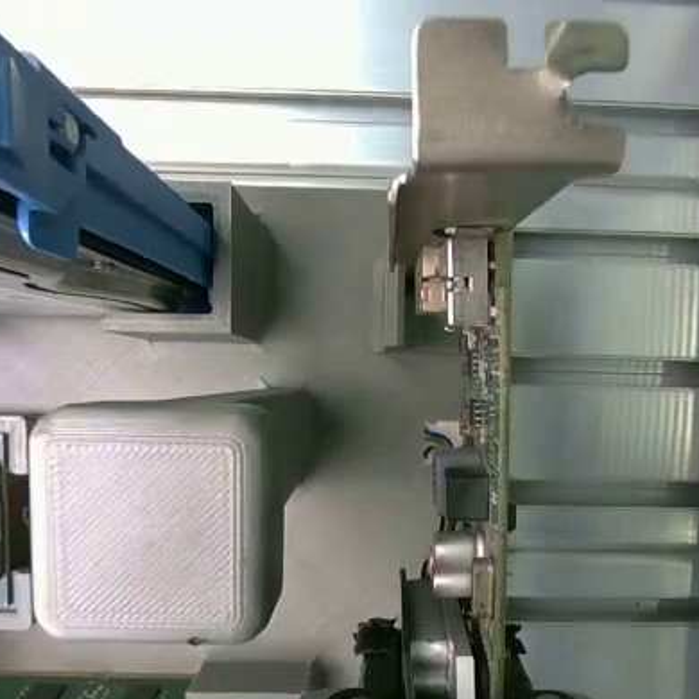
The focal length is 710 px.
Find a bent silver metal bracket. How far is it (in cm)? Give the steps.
Location: (499, 144)
Edges: (414, 141), (622, 146)
Apparent size = √((622 - 414)² + (146 - 141)²) = 208 px
Physical size ≈ 2.4 cm
Distance from the camera = focal length · physical size / apparent size = 710 · 2.4 / 208 = 8.2 cm
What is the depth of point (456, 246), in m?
0.114
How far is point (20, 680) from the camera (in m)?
0.221
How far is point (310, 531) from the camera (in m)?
0.226
